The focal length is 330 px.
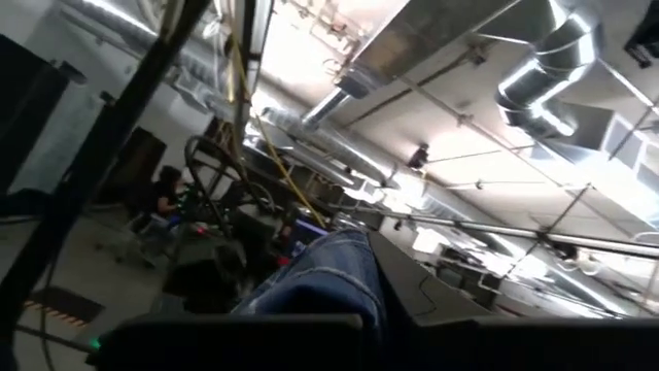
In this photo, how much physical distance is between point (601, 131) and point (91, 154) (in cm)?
263.4

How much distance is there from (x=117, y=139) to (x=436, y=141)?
3.71m

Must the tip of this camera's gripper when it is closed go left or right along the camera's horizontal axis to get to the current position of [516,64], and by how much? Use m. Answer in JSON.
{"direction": "right", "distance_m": 1.048}

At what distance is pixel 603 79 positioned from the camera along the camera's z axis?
80.91 inches

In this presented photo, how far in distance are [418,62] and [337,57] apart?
3.506ft

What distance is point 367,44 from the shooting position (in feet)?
7.71

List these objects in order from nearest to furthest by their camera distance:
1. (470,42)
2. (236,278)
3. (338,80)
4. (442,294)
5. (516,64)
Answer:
(442,294)
(236,278)
(516,64)
(470,42)
(338,80)

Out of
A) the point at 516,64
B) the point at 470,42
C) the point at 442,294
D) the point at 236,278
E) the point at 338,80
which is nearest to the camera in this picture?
the point at 442,294

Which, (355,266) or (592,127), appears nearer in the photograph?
(355,266)

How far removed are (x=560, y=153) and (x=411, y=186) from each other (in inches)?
102.72

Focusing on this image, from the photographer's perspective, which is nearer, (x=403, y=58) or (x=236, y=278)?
(x=236, y=278)

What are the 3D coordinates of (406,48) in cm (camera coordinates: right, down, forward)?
(48.2, -90.3, 218.0)

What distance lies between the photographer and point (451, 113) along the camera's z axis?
329.3 centimetres

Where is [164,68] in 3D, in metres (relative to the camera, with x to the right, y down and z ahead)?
(-0.320, -0.225, 0.631)

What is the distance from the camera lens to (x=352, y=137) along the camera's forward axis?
479.8cm

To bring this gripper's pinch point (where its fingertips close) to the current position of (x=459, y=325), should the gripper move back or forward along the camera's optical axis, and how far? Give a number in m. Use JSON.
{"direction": "back", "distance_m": 0.066}

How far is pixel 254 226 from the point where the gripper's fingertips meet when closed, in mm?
317

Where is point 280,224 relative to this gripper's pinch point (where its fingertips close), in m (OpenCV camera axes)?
(-0.077, 0.029, 0.321)

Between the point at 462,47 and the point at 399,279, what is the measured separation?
109.61 inches

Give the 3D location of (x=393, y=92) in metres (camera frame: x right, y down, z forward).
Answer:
(0.630, -0.972, 3.429)

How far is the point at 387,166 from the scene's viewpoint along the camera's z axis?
487.5 cm

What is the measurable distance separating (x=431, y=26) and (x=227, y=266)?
6.282ft

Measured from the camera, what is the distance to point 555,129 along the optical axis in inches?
84.80

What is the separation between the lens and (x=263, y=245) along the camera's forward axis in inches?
16.35

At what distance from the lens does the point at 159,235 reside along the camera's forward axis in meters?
3.77

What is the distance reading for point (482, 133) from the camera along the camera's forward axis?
10.921 feet
